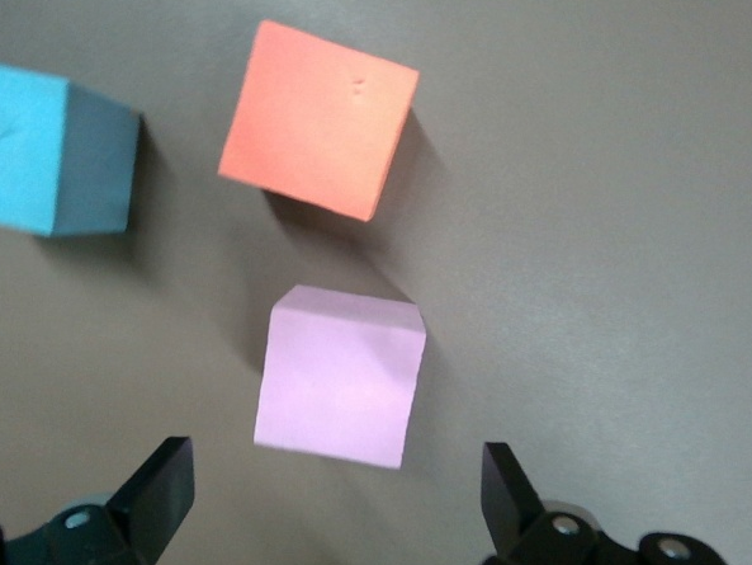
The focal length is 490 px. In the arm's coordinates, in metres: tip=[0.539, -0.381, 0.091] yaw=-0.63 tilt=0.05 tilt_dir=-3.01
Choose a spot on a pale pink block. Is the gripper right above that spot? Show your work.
Pale pink block: at (341, 376)
Spot straight below the gripper: (347, 421)
Error right in the picture ≈ -0.003 m
Error up in the picture ≈ 0.019 m
Picture right, in the arm's axes = (cos(yaw), sin(yaw)) = (cos(-0.63), sin(-0.63)) = (0.808, -0.589)
Picture up, in the arm's axes = (-sin(yaw), cos(yaw)) = (0.589, 0.808)
Move = error right × picture right + error up × picture up = -0.003 × (0.808, -0.589) + 0.019 × (0.589, 0.808) = (0.009, 0.017) m
Target = tip + move = (0.539, -0.381) + (0.009, 0.017) = (0.548, -0.364) m
Length of the move = √(0.009² + 0.017²) = 0.019 m
Lined up (within 0.02 m)? 0.019 < 0.02, so yes
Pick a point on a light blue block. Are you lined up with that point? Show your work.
Light blue block: at (37, 147)
Spot straight below the gripper: (347, 421)
Error right in the picture ≈ -0.122 m
Error up in the picture ≈ 0.113 m
Picture right, in the arm's axes = (cos(yaw), sin(yaw)) = (cos(-0.63), sin(-0.63)) = (0.808, -0.589)
Picture up, in the arm's axes = (-sin(yaw), cos(yaw)) = (0.589, 0.808)
Move = error right × picture right + error up × picture up = -0.122 × (0.808, -0.589) + 0.113 × (0.589, 0.808) = (-0.032, 0.163) m
Target = tip + move = (0.539, -0.381) + (-0.032, 0.163) = (0.507, -0.218) m
Length of the move = √((-0.032)² + 0.163²) = 0.166 m
Lined up (within 0.02 m)? 0.166 ≥ 0.02, so no
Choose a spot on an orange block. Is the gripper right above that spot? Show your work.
Orange block: at (317, 118)
Spot straight below the gripper: (347, 421)
Error right in the picture ≈ -0.008 m
Error up in the picture ≈ 0.120 m
Picture right, in the arm's axes = (cos(yaw), sin(yaw)) = (cos(-0.63), sin(-0.63)) = (0.808, -0.589)
Picture up, in the arm's axes = (-sin(yaw), cos(yaw)) = (0.589, 0.808)
Move = error right × picture right + error up × picture up = -0.008 × (0.808, -0.589) + 0.120 × (0.589, 0.808) = (0.064, 0.102) m
Target = tip + move = (0.539, -0.381) + (0.064, 0.102) = (0.603, -0.279) m
Length of the move = √(0.064² + 0.102²) = 0.120 m
Lined up (within 0.02 m)? 0.120 ≥ 0.02, so no
